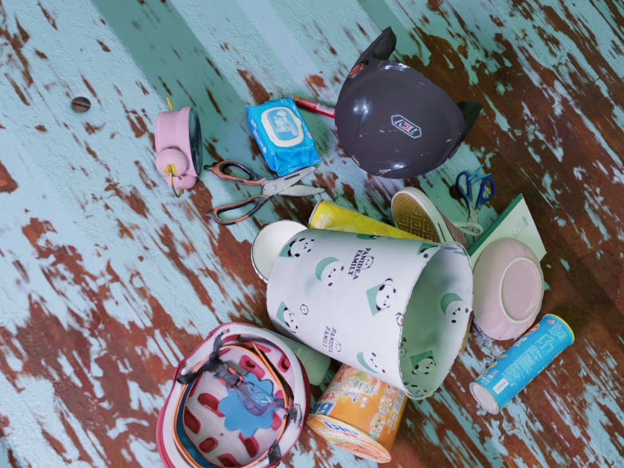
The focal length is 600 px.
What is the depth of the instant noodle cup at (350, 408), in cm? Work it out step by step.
Opposite edges: (307, 416), (391, 458)
True size ≈ 15.0 cm
Size in the image = √((391 − 307)² + (458 − 416)²) = 94 px
Depth = focal length × true size ÷ size in the image = 600 × 15.0 ÷ 94 = 95.7 cm
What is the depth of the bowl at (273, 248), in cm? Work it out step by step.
Opposite edges: (296, 221), (257, 275)
True size ≈ 11.5 cm
Size in the image = √((296 − 257)² + (275 − 221)²) = 67 px
Depth = focal length × true size ÷ size in the image = 600 × 11.5 ÷ 67 = 103.0 cm
